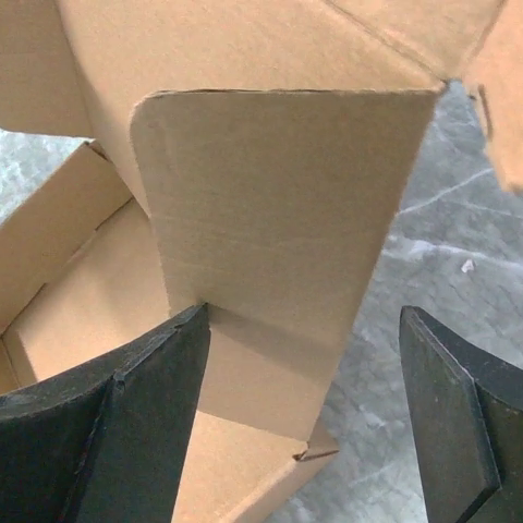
Is the box at (55,294) positioned to the left or right of the gripper in this frame? Reply in plain English.
Left, I think.
How deep is the box at (55,294) relative to the fingertips, in the gripper's pointing direction? Reply in plain English.
5.8 in ahead.
